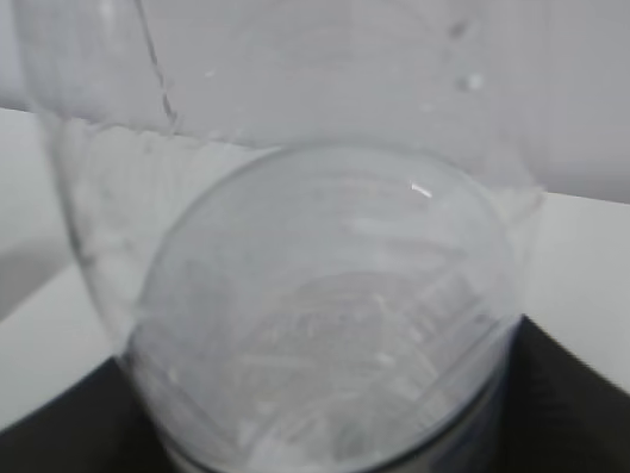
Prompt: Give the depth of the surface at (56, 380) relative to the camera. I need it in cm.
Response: Depth: 31.9 cm.

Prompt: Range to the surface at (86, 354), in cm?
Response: Close to 33.2 cm.

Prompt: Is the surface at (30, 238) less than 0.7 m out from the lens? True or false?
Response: True

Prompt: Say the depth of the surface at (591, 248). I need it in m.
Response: Around 0.324 m.

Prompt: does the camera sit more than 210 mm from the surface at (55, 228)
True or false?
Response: True

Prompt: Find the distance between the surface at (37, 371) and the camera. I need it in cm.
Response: It's about 32.8 cm away.

